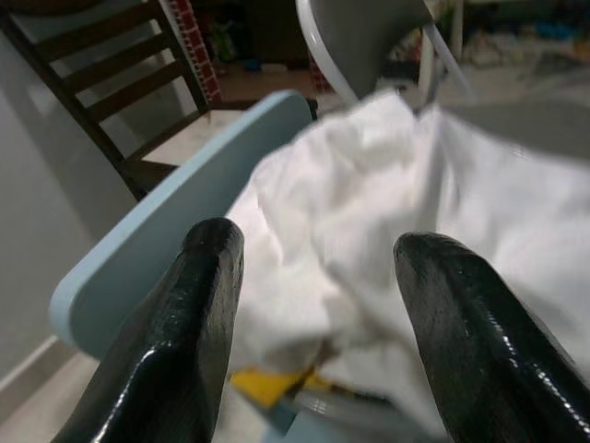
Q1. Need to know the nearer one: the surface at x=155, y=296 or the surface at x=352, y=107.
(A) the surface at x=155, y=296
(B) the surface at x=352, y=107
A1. A

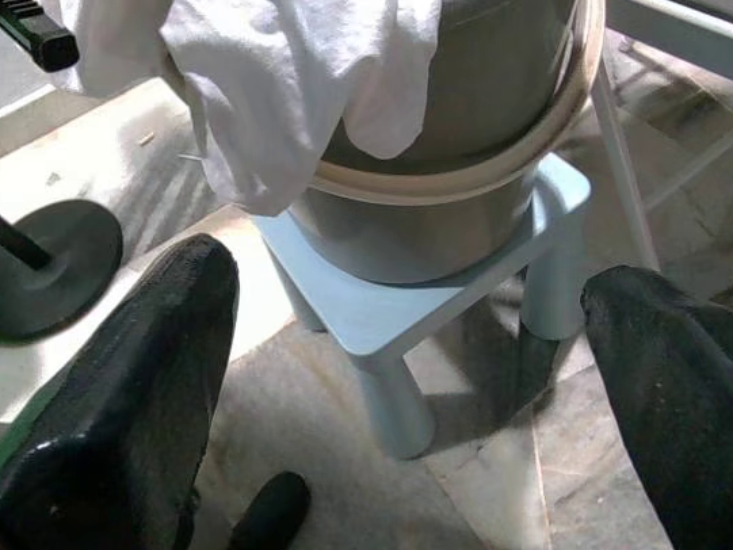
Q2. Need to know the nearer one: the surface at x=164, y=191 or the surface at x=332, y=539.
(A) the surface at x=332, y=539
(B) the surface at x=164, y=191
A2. A

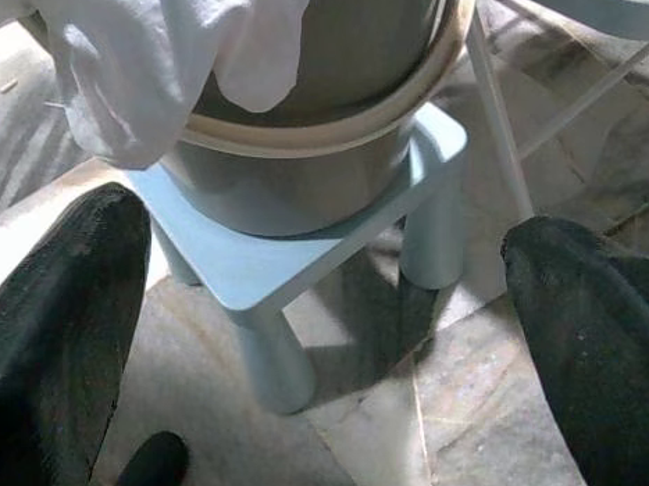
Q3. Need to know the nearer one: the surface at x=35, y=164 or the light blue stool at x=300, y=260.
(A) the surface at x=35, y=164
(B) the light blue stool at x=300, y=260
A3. B

